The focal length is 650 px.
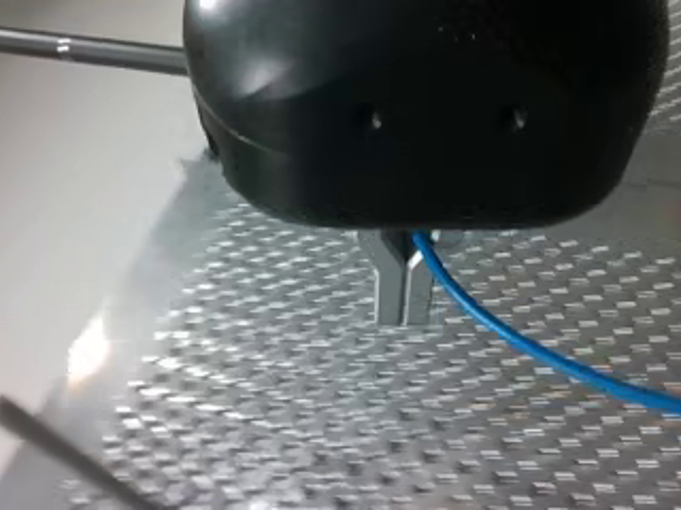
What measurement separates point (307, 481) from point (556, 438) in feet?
0.470

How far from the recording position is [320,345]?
1.383ft

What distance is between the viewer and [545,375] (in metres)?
0.383

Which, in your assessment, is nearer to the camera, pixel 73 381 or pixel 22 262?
pixel 73 381

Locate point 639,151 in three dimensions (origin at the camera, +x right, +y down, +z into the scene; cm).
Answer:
(22.1, -7.6, 47.8)

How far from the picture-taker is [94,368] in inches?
17.32

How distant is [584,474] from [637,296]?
12.5cm

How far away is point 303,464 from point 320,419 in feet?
0.094

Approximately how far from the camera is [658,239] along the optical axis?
42.9cm

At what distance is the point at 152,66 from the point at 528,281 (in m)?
0.470

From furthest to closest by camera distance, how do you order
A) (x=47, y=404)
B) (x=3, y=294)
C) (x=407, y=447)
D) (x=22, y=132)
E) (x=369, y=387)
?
(x=22, y=132) → (x=3, y=294) → (x=47, y=404) → (x=369, y=387) → (x=407, y=447)

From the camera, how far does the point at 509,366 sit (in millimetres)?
390

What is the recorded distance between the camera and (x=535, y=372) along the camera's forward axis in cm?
38.5

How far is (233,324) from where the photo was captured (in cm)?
44.3

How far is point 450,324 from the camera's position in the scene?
0.417 metres

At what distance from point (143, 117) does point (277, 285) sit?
0.266 meters

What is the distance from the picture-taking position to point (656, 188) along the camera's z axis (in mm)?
455

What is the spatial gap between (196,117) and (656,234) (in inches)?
16.03

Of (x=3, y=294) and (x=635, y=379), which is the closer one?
(x=635, y=379)

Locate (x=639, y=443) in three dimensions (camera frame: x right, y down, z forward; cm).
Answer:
(16.5, 10.4, 35.1)

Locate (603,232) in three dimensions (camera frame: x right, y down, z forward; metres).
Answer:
(0.179, -0.015, 0.438)

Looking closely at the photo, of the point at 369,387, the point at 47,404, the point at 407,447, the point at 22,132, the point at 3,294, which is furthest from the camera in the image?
the point at 22,132

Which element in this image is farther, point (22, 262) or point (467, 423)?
point (22, 262)
